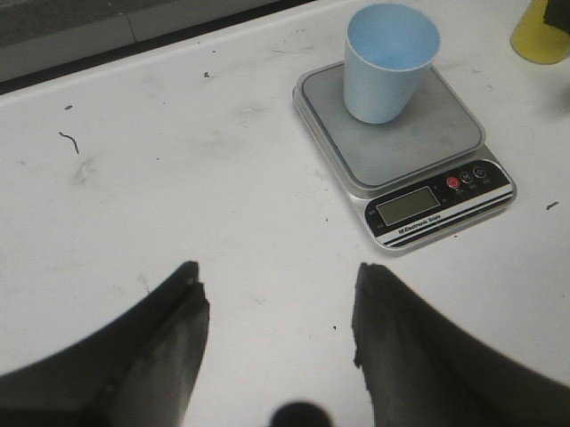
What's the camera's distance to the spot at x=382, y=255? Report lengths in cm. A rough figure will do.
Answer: 39 cm
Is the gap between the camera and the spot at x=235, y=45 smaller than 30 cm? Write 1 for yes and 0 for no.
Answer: 0
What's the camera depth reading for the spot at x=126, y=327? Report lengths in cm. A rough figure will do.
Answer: 8 cm
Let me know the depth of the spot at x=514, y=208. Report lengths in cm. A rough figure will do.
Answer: 41 cm
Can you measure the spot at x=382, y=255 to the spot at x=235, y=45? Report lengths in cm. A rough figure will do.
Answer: 29 cm
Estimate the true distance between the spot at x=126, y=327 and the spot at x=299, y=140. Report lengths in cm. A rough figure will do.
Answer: 37 cm
